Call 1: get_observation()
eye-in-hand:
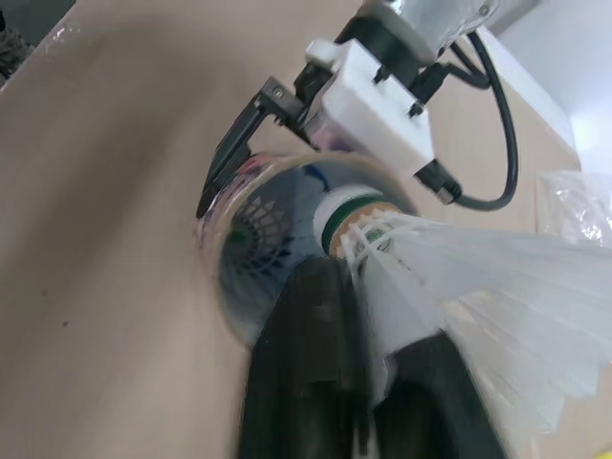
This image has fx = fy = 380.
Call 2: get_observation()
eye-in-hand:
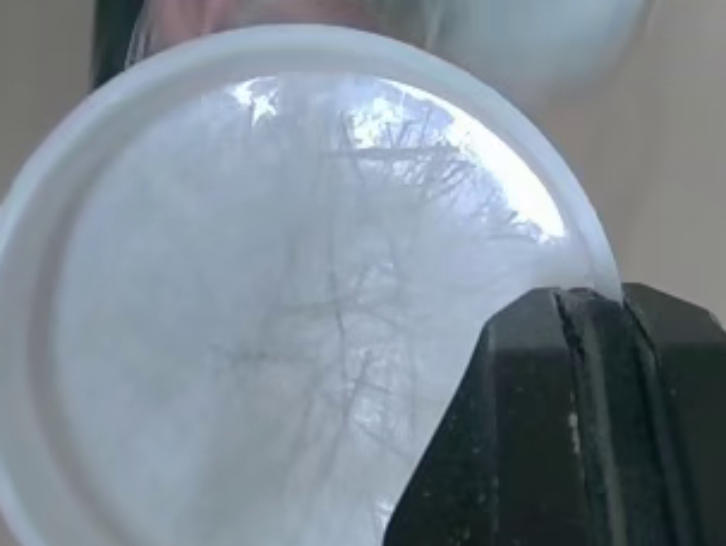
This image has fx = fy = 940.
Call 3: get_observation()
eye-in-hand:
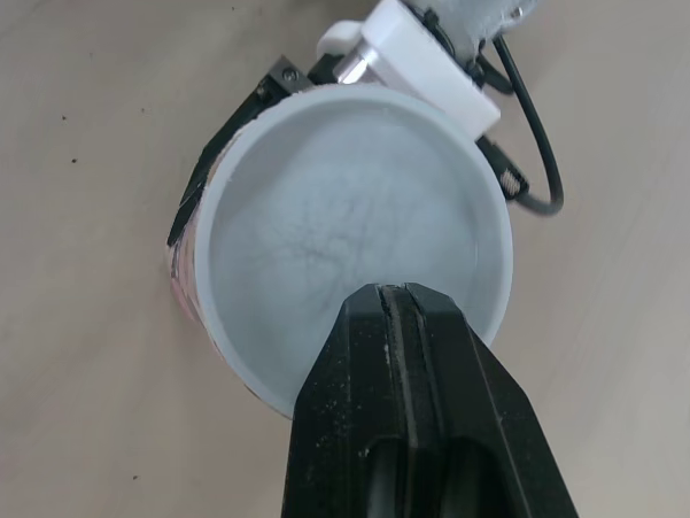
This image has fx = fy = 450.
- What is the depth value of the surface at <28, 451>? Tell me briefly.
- Depth: 18.5 centimeters.
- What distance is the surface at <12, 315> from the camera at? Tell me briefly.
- Approximately 18.1 centimeters.
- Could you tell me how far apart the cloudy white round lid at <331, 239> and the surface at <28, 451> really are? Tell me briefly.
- ~17.1 centimeters
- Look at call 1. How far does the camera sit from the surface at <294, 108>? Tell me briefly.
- The depth is 15.9 centimeters.
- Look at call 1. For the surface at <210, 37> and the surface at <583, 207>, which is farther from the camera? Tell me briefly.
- The surface at <583, 207>, it's more distant.
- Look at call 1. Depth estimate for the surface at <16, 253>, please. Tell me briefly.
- It's roughly 17.3 centimeters from the lens.
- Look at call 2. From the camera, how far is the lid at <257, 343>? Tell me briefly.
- 11.4 centimeters or so.
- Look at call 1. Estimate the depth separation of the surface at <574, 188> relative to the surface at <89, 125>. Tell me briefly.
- The surface at <574, 188> is farther by 34.2 centimeters.
